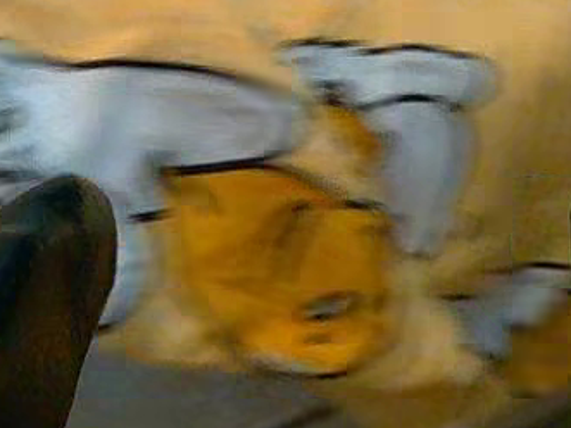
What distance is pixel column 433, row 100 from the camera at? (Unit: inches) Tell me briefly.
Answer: In camera coordinates, pixel column 433, row 100 has a depth of 17.7 inches.
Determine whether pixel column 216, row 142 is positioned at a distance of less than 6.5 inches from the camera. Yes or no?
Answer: No.
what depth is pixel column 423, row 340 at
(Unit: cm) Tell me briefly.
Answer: The depth of pixel column 423, row 340 is 37.9 centimeters.
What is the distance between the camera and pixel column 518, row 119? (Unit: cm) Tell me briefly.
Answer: The z-distance from the camera to pixel column 518, row 119 is 47.1 centimeters.
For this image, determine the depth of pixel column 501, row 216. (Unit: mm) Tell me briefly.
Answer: The estimated depth of pixel column 501, row 216 from the camera is 480 millimeters.
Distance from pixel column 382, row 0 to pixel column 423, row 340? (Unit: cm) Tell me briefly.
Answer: Measured point to point, pixel column 423, row 340 and pixel column 382, row 0 are 24.8 centimeters apart.
